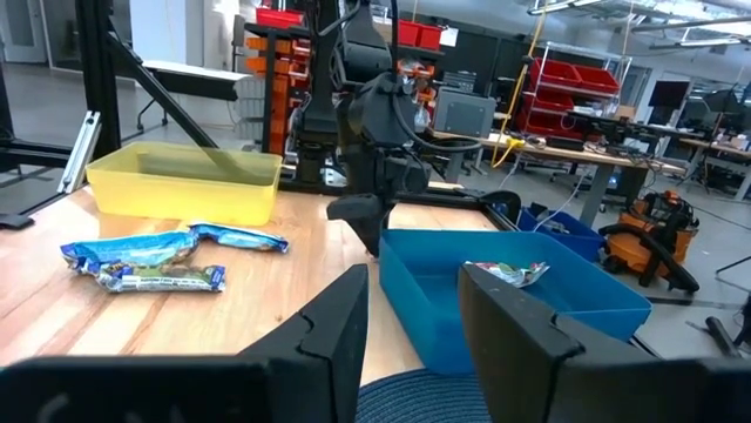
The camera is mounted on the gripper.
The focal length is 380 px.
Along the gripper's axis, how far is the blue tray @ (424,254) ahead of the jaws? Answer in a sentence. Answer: The remaining forward travel before the fingers are even with the blue tray @ (424,254) is 14.2in.
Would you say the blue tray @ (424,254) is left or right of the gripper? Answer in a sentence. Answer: The blue tray @ (424,254) lies to the gripper's right.
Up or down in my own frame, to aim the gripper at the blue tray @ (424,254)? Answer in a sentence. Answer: To aim directly at the blue tray @ (424,254), the end effector must shift, in its own frame, down.
